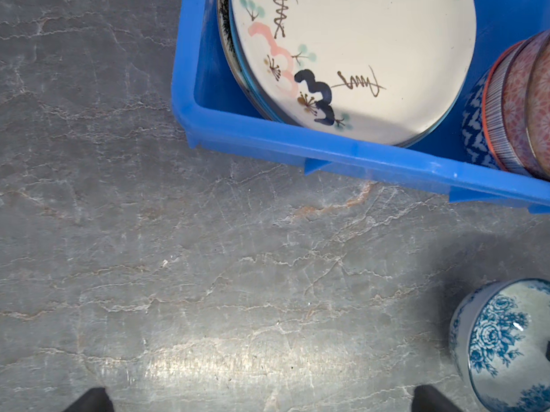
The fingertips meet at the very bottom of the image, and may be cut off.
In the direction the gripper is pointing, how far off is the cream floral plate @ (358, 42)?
About 222 millimetres along the axis.

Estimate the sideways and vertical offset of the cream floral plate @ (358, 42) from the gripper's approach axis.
Go 87 millimetres to the right and 108 millimetres up.

